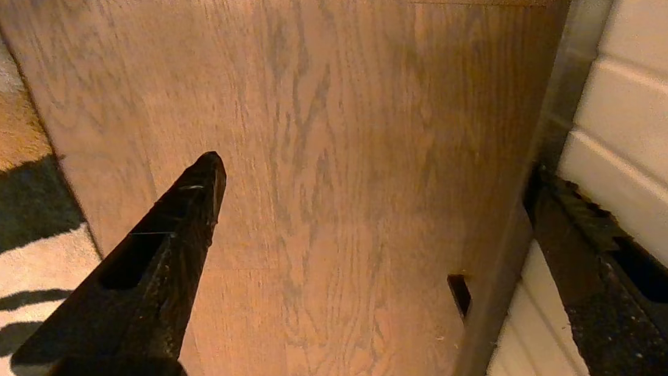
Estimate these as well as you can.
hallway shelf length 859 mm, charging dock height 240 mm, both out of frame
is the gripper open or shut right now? The gripper is open.
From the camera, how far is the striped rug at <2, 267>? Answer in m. 0.457 m.
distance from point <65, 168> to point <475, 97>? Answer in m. The distance is about 0.418 m.
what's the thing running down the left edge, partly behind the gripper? striped fabric, likely a rug
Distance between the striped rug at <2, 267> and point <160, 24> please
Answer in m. That's roughly 0.353 m.
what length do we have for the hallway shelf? 859 mm
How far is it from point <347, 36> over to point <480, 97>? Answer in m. 0.141 m
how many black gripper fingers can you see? There are two black gripper fingers.
